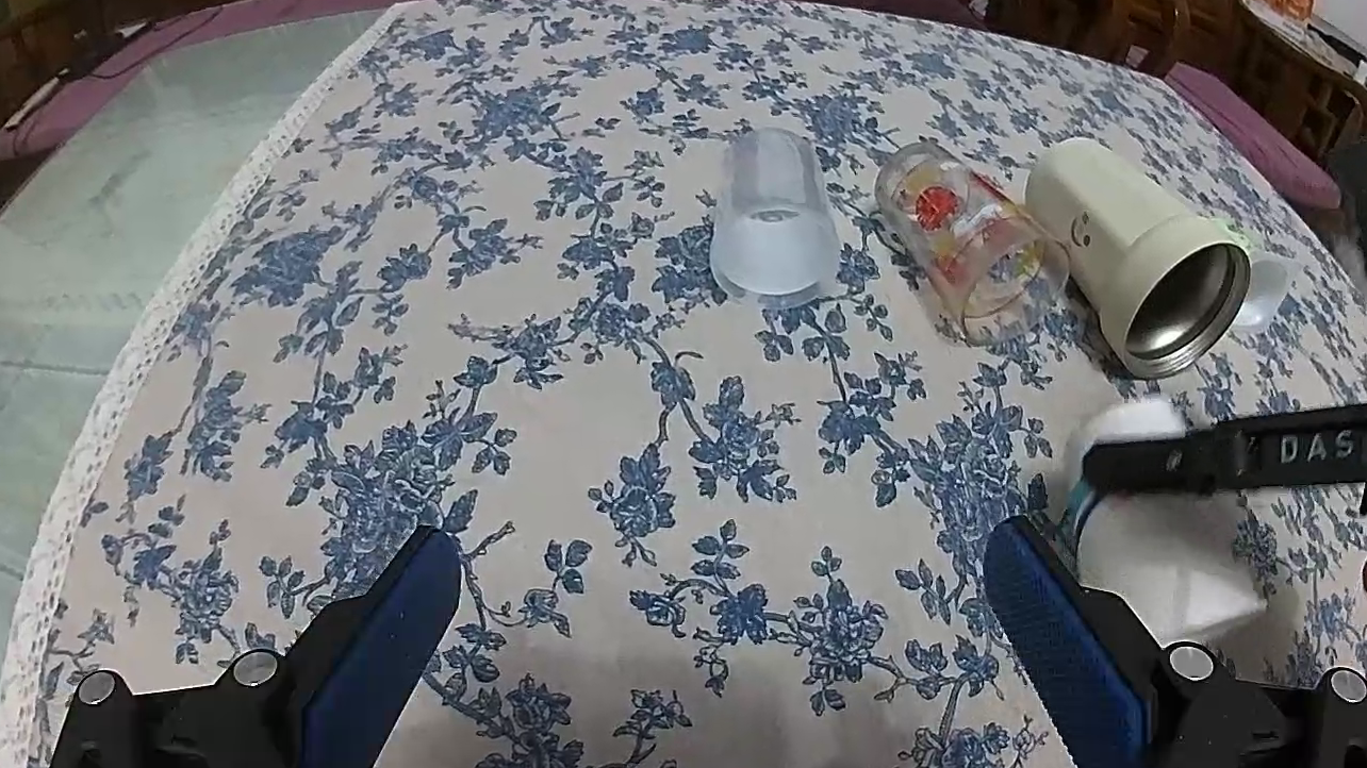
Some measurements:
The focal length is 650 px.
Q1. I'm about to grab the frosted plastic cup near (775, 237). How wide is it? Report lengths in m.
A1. 0.057 m.

